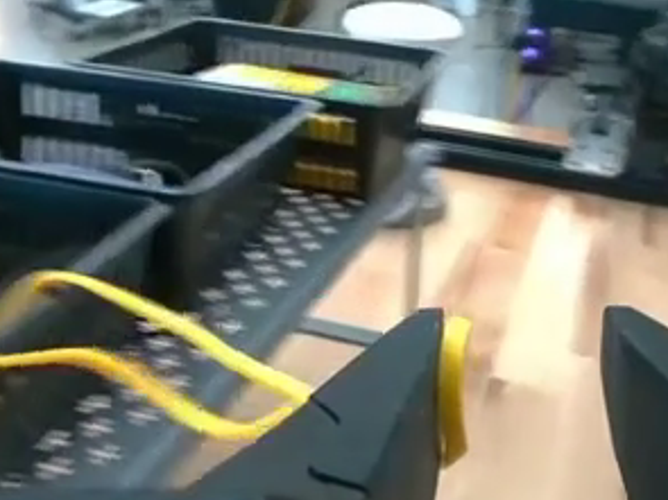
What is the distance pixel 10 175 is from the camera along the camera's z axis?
0.753 feet

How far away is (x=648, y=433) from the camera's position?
8.4cm

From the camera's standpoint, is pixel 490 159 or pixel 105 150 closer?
pixel 105 150

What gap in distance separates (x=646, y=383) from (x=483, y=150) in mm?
697

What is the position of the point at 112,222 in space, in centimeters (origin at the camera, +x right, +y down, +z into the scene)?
(-6.2, -0.8, 22.4)

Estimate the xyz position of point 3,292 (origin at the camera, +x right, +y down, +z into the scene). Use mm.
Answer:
(-95, 12, 234)

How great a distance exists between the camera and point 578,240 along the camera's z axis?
610 mm

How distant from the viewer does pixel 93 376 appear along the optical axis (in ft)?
0.727

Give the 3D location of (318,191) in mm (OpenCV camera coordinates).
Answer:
(-6, -27, 344)

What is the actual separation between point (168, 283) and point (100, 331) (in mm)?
32

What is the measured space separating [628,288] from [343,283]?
218 millimetres

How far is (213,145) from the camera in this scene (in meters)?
0.324

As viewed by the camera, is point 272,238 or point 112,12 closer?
point 272,238

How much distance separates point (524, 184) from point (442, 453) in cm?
64.8

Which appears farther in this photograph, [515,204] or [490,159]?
[490,159]

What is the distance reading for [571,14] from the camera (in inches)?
39.48

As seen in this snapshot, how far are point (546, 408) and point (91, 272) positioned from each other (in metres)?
0.304

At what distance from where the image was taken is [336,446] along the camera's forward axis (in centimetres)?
6.6

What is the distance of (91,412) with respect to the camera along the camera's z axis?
0.220 m

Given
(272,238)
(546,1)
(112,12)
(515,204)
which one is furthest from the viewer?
(112,12)

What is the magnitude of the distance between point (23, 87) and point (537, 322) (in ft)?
1.118

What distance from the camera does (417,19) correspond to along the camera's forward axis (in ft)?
1.917

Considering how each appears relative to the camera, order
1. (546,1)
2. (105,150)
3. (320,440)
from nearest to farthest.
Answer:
(320,440) < (105,150) < (546,1)
